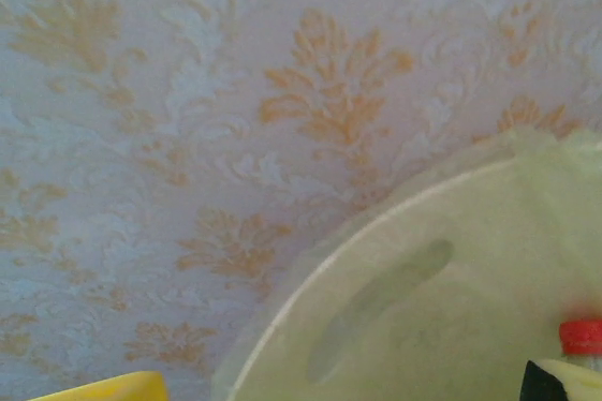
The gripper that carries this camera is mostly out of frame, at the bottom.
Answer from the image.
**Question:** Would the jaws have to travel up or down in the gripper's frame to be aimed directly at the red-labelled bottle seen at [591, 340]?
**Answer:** down

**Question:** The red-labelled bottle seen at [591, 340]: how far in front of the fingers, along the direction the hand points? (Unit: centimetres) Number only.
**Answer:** 11

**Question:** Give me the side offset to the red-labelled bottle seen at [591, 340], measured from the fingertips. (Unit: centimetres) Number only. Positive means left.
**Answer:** -13

